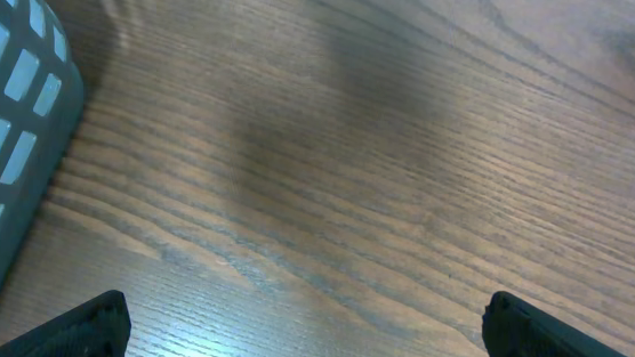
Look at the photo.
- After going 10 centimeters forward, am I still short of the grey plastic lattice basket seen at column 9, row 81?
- Nope.
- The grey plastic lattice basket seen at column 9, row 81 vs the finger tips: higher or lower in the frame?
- In the frame, the grey plastic lattice basket seen at column 9, row 81 appears higher than the finger tips.
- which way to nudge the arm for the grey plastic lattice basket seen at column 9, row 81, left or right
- Left, I think.
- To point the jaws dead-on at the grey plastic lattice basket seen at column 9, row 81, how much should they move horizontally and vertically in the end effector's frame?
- You'd move 12.4 centimeters left and 4.2 centimeters up.
